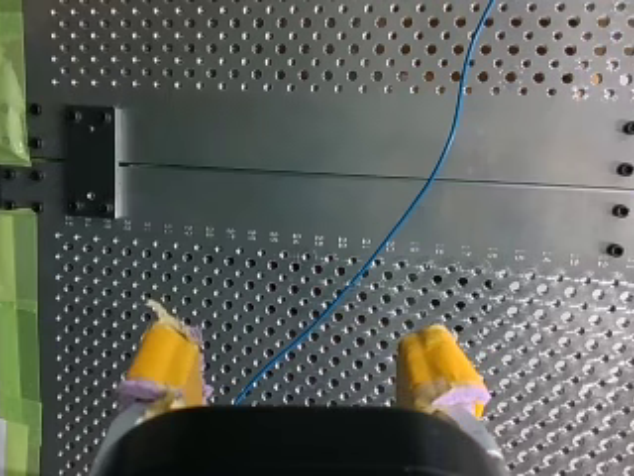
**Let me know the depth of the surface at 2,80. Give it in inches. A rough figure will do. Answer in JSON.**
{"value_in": 21}

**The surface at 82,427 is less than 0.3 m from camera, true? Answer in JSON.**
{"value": false}

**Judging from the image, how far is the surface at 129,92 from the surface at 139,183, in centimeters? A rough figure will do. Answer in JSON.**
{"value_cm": 8}

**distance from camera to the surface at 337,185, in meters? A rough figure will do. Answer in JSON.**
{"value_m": 0.50}

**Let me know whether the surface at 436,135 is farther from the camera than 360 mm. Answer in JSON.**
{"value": true}

